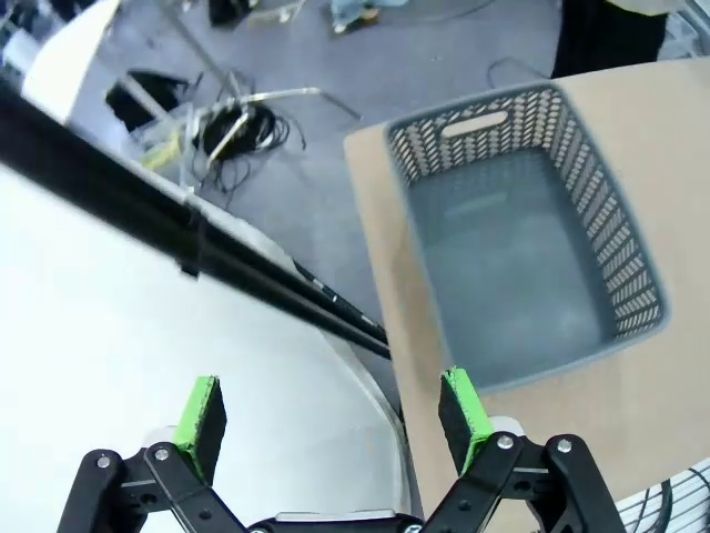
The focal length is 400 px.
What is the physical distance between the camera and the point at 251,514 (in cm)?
49.6

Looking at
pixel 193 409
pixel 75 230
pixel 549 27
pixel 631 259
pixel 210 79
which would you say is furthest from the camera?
pixel 210 79

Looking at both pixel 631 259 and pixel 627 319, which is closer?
pixel 631 259

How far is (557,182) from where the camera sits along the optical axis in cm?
47.8

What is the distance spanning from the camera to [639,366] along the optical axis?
390 millimetres

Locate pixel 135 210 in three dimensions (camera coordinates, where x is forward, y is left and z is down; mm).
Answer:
(246, 150, -41)

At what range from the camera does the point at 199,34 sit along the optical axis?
7.790 feet

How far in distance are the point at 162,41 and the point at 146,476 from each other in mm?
3349

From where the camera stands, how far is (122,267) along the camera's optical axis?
0.618 m

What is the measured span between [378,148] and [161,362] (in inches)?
18.08

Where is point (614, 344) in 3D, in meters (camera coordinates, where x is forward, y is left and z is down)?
(0.345, -0.263, 0.076)

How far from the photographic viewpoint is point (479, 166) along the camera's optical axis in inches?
20.30

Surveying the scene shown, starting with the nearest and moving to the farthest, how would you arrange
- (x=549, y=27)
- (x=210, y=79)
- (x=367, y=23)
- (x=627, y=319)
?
(x=627, y=319)
(x=549, y=27)
(x=367, y=23)
(x=210, y=79)

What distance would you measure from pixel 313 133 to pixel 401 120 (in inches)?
56.13

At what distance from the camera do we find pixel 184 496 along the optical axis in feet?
0.256

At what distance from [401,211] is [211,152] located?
5.435ft

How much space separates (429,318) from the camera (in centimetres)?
48.3

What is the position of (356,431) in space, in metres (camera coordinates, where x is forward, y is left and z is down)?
(0.989, -0.005, 0.419)

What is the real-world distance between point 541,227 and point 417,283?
0.175 meters

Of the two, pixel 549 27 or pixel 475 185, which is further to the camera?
pixel 549 27

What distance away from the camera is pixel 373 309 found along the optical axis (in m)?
1.436

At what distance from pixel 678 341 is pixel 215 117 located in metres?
2.143

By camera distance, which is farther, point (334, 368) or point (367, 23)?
point (367, 23)
